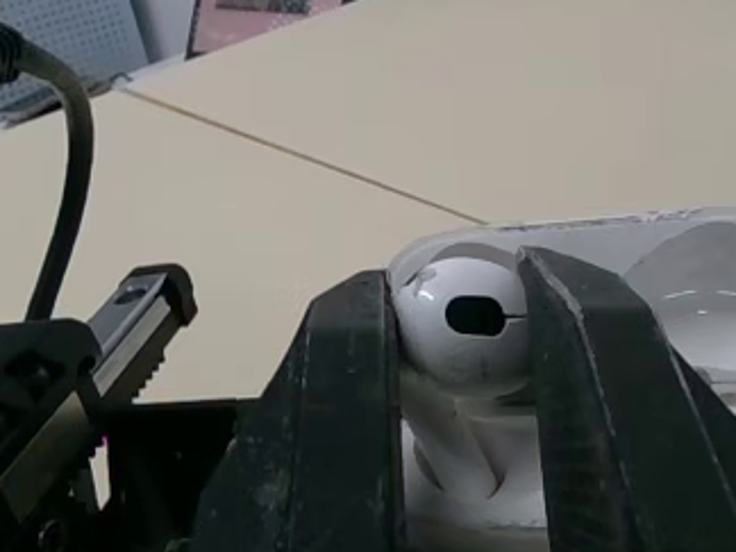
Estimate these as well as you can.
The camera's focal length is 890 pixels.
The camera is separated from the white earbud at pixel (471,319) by 9.2 centimetres.
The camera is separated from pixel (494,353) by 9.1 centimetres.
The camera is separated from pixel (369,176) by 52.4 centimetres.
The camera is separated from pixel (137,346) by 15.7 centimetres.
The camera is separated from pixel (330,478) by 6.6 centimetres.
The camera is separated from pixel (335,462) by 6.7 centimetres.
